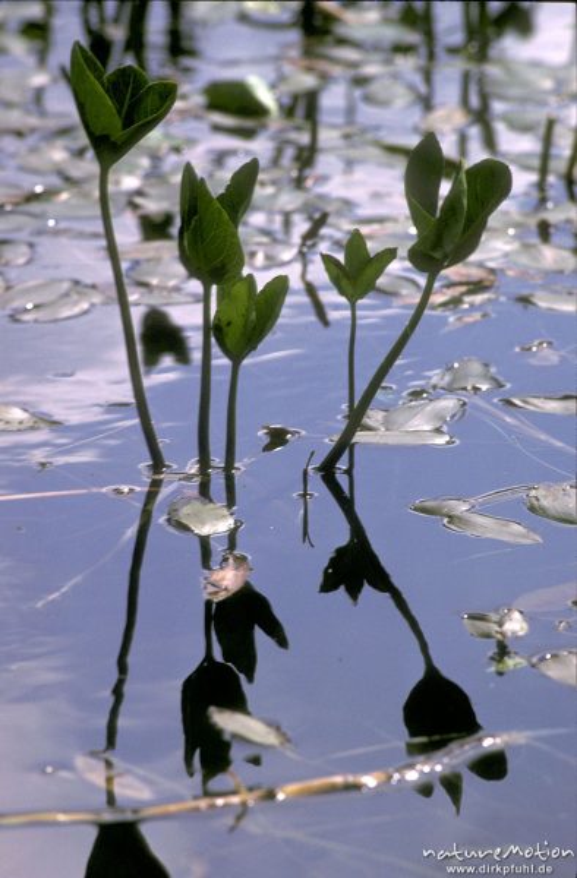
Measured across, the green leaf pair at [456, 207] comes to 5 cm.
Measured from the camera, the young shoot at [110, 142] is 91 cm away.
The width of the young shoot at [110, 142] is 4 cm.
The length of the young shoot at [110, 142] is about 18 cm.
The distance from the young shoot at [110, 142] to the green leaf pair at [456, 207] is 15 cm.
